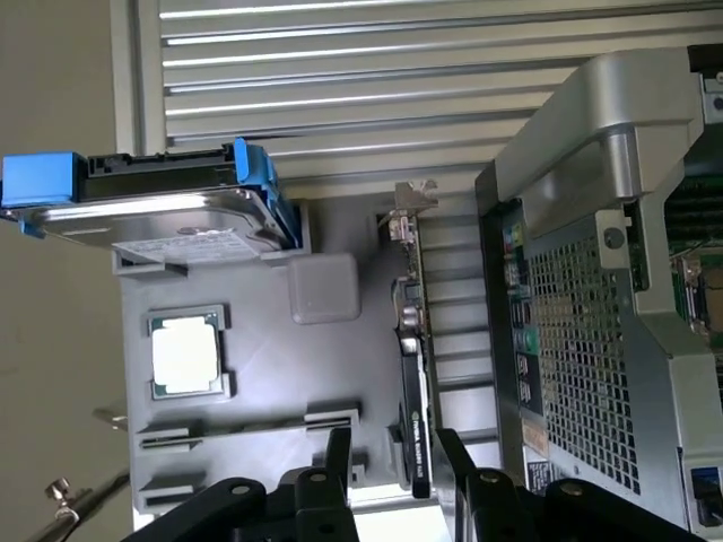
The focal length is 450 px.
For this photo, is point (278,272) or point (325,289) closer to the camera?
point (325,289)
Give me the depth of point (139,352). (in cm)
30.7
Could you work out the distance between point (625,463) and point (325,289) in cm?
15.0
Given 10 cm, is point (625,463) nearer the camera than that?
No.
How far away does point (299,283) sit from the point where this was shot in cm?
18.2
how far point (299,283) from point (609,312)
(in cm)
13.7
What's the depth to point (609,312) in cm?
19.7
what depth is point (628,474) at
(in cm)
18.7
